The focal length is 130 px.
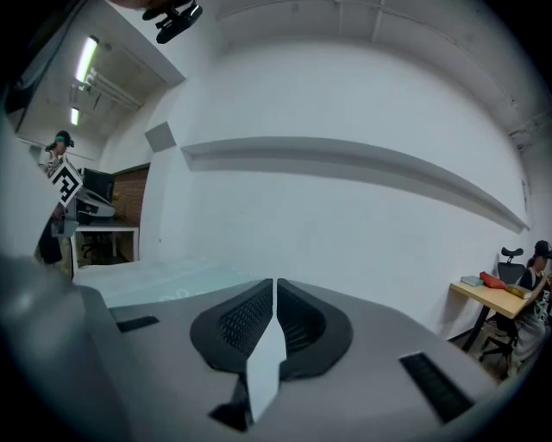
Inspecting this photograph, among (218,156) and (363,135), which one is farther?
(218,156)

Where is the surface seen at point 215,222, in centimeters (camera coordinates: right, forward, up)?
(-44.1, 88.4, -2.0)

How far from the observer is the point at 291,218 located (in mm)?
757

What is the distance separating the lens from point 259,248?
80.0 centimetres

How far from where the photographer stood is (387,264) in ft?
2.022

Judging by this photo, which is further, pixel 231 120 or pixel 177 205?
pixel 177 205

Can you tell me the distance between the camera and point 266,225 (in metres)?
0.793

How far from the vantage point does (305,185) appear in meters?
0.739

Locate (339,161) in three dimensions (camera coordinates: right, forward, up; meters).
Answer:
(0.373, 0.693, 0.348)

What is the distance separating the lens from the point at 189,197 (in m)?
0.955

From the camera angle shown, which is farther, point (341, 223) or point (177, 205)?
point (177, 205)

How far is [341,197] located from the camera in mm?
693

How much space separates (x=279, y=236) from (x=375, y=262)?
0.598 metres

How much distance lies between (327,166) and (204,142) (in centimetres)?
83.7

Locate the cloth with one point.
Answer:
(164, 280)

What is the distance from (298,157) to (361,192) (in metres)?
0.426

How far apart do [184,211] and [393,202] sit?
1.520 metres

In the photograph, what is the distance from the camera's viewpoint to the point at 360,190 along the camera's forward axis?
667mm
